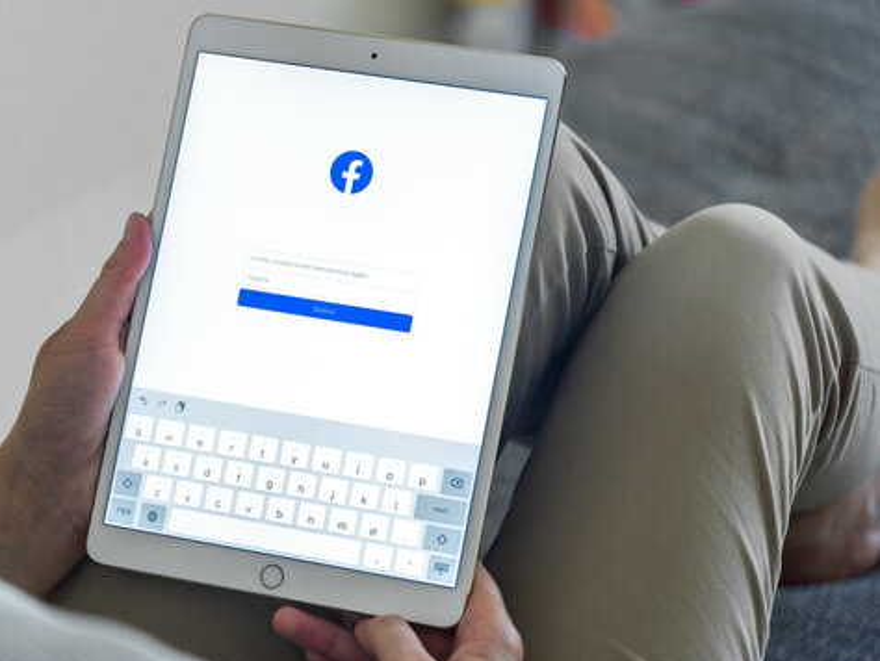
- At what distance from the camera does the spacebar key located at (264, 537) appear in cm?
= 67.7
- In this picture, how far from the camera is the tablet located at (327, 318) in cm?
= 68.4
- i need the depth for point (36, 550)
I need it in cm.
= 68.1
- What's the distance to point (830, 522) from the camera position in cm?
= 81.0
- How far back from the lens is point (828, 195) in cm?
= 100.2
